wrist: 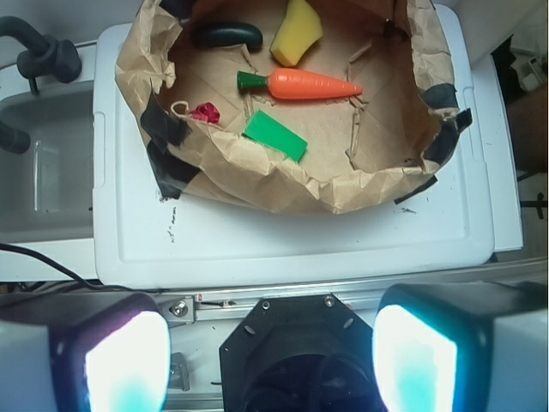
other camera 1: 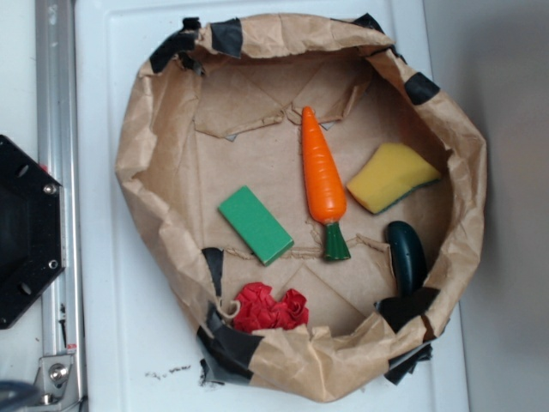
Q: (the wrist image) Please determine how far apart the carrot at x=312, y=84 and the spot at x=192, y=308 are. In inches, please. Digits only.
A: 9.5
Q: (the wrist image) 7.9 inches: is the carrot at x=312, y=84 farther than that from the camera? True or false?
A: True.
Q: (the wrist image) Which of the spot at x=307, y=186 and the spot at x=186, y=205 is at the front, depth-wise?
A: spot at x=307, y=186
